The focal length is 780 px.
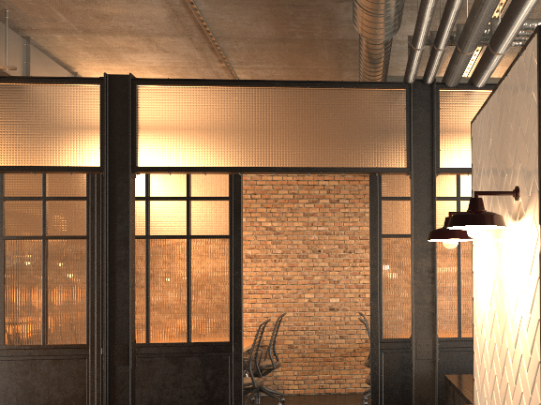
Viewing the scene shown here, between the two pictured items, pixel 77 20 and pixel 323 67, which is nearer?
pixel 77 20

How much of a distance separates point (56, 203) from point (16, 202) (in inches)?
11.7

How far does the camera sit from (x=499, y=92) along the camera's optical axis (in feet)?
9.15

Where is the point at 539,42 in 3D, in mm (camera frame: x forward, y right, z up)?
(2170, 763, 462)

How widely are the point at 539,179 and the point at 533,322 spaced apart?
1.39 feet

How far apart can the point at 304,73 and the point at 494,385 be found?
163 inches

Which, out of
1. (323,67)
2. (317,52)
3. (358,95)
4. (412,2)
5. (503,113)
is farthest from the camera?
(323,67)

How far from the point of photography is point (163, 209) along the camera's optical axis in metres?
6.42

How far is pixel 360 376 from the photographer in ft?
31.9

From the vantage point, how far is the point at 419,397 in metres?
5.02

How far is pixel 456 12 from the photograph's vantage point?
3.86 metres

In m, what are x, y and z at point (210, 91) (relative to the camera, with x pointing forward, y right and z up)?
(5.40, -0.37, 0.72)

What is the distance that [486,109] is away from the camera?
309 centimetres

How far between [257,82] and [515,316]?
3220 millimetres

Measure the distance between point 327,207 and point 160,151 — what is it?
4.86 meters

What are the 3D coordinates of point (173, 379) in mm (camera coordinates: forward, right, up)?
(6274, -725, -1381)

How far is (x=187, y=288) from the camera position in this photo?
6.33 m

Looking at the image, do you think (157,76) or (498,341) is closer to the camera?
(498,341)

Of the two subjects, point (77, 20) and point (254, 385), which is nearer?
point (77, 20)

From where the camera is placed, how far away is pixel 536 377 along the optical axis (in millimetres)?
2143

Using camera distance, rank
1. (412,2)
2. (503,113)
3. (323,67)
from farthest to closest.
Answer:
1. (323,67)
2. (412,2)
3. (503,113)

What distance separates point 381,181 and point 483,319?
10.5ft

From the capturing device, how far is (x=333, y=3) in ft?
16.1
